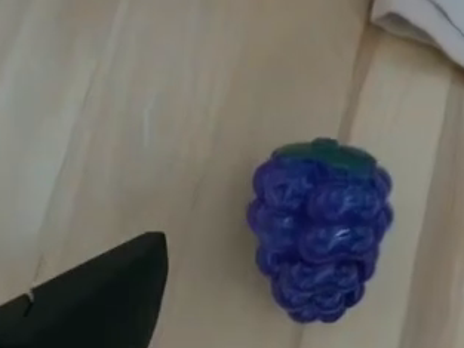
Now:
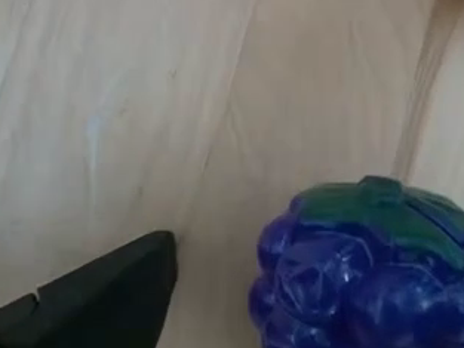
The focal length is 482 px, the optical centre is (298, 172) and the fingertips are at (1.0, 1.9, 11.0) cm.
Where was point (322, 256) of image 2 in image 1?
[291, 175]
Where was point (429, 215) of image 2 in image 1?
[352, 155]
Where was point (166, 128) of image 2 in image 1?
[190, 114]
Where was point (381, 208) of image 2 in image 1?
[325, 151]
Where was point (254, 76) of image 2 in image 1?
[244, 82]
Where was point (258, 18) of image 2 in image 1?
[247, 47]
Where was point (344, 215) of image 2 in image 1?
[303, 155]
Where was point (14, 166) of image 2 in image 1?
[97, 137]
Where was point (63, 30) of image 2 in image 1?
[126, 54]
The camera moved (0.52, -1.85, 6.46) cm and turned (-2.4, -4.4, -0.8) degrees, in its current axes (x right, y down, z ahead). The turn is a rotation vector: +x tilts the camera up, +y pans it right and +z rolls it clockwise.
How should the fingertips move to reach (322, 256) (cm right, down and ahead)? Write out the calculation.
Match in image 1: (291, 175)
Lens distortion: small
Without the rotation = (291, 175) rotated by (2.4, 4.4, 0.8) degrees = (328, 155)
Parallax in y = 155 - 256 = -101 px
Pixels from centre = 155 - 172 = -17 px
Depth = (focal length * move down - pixels from centre * move ahead) / parallax = (482 * (-1.85) - (-17) * 6.46) / (-101) = (-891.7 - (-109.82)) / (-101) = -781.88 / (-101) = 7.7 cm
Right of the camera = (x - centre x) * depth / focal length = (322 - 298) * 7.7 / 482 = 0.4 cm
Down from the camera = (y - centre y) * depth / focal length = (256 - 172) * 7.7 / 482 = 1.3 cm
From the fingertips = (right, down, depth) - fingertips = (0.4, 1.3, 7.7) - (1.0, 1.9, 11.0) = (-0.6, -0.6, -3.3) cm
Would the fingertips close on that exact spot? maybe
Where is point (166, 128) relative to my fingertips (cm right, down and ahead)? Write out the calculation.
Match in image 1: (190, 114)
Lens distortion: small
Without the rotation = (190, 114) rotated by (2.4, 4.4, 0.8) degrees = (229, 93)
Parallax in x = 229 - 166 = 63 px
Pixels from centre = 229 - 298 = -69 px
Depth = (focal length * move right - pixels from centre * move ahead) / parallax = (482 * 0.52 - (-69) * 6.46) / 63 = (250.64 - (-445.74)) / 63 = 696.38 / 63 = 11.1 cm
Right of the camera = (x - centre x) * depth / focal length = (166 - 298) * 11.1 / 482 = -3.0 cm
Down from the camera = (y - centre y) * depth / focal length = (128 - 172) * 11.1 / 482 = -1.0 cm
From the fingertips = (right, down, depth) - fingertips = (-3.0, -1.0, 11.1) - (1.0, 1.9, 11.0) = (-4.0, -2.9, 0.1) cm
Would the fingertips close on that exact spot? no
